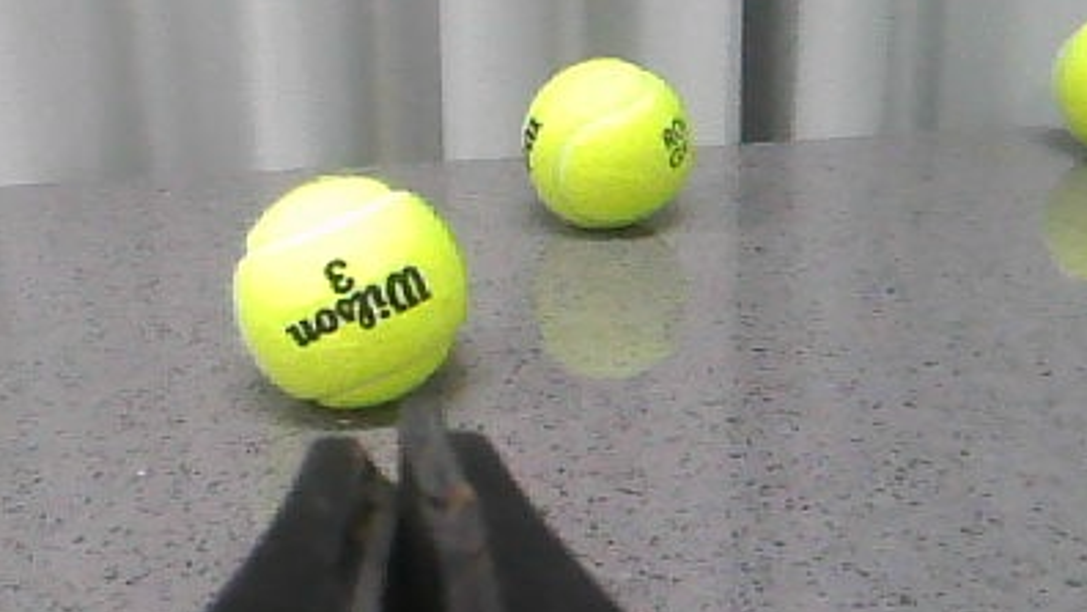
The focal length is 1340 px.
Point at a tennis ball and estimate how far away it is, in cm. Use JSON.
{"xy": [349, 292], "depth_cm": 36.8}
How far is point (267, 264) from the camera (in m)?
0.38
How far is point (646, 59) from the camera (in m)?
0.68
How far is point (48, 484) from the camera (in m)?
0.37
